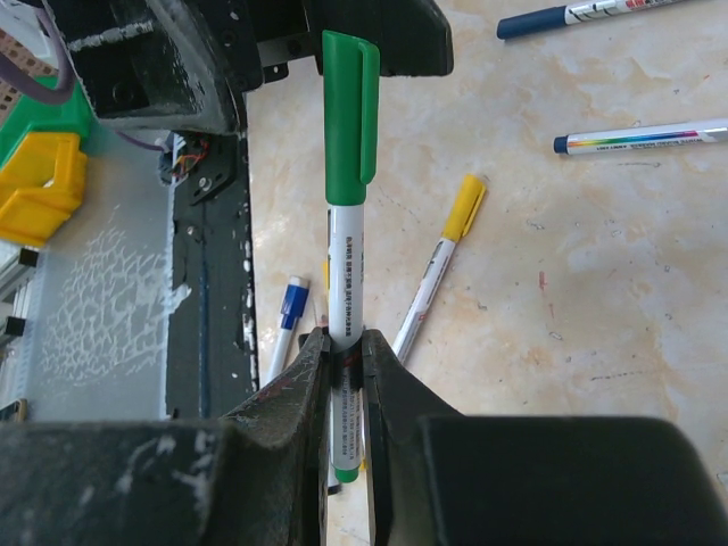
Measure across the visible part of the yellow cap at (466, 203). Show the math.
True size: about 3.9 cm
Endpoints: (451, 239), (477, 180)
Apparent size = sqrt((477 - 451)^2 + (239 - 180)^2) = 64 px
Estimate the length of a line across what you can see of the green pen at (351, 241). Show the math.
True size: about 13.0 cm
Endpoints: (351, 36), (351, 481)
Apparent size = 481 - 36 = 445 px
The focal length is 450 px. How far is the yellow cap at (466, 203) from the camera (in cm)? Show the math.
Depth = focal length * true size / apparent size = 450 * 3.9 / 64 = 27.4 cm
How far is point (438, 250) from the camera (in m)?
0.27
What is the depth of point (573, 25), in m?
0.26
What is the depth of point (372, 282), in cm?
30.5
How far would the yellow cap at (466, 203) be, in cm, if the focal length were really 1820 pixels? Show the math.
Depth = focal length * true size / apparent size = 1820 * 3.9 / 64 = 110.9 cm
